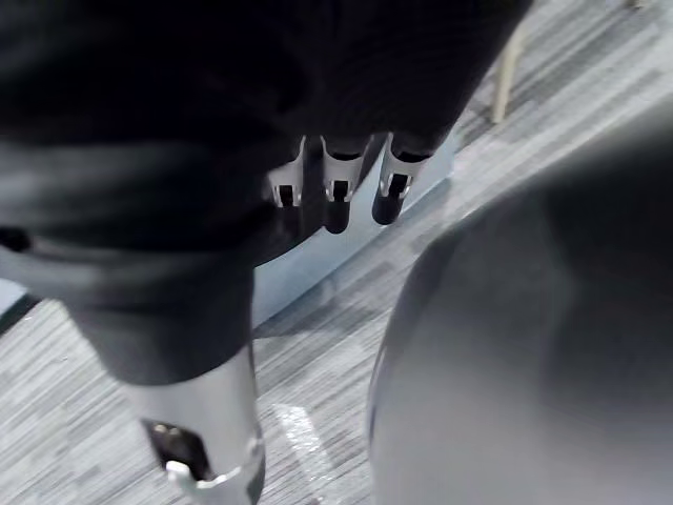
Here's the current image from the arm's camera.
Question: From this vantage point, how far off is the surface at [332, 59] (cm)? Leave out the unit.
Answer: 5.3

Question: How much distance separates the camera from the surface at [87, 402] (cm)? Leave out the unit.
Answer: 84.9

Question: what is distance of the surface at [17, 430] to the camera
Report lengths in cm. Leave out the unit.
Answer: 92.5

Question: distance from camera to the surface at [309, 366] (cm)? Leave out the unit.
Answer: 65.2

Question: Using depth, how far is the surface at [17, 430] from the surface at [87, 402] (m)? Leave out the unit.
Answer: 0.313

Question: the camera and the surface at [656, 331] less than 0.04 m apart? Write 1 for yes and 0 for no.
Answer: 0

